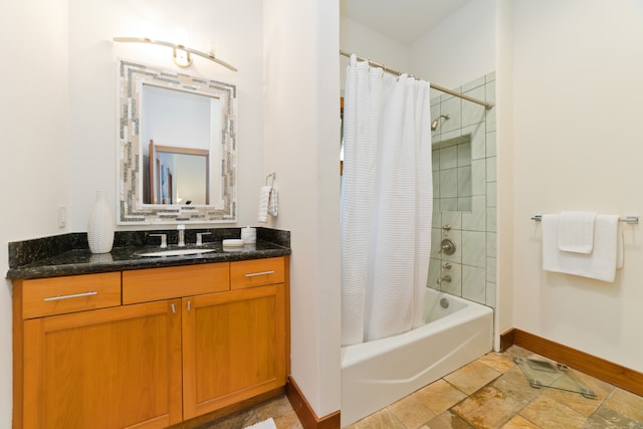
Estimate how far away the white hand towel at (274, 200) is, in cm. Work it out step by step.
Edges: (273, 187), (273, 216)
Real size ≈ 19.2 cm
Size in the image = 216 − 187 = 29 px
Focal length ≈ 240 px
Depth = focal length × real size ÷ size in the image = 240 × 19.2 ÷ 29 = 158.9 cm
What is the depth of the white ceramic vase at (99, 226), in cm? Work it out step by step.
Edges: (101, 190), (101, 254)
Real size ≈ 34.4 cm
Size in the image = 254 − 190 = 64 px
Depth = focal length × real size ÷ size in the image = 240 × 34.4 ÷ 64 = 129.0 cm
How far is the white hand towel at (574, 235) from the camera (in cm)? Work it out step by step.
Edges: (576, 211), (576, 253)
Real size ≈ 26.3 cm
Size in the image = 253 − 211 = 42 px
Depth = focal length × real size ÷ size in the image = 240 × 26.3 ÷ 42 = 150.3 cm
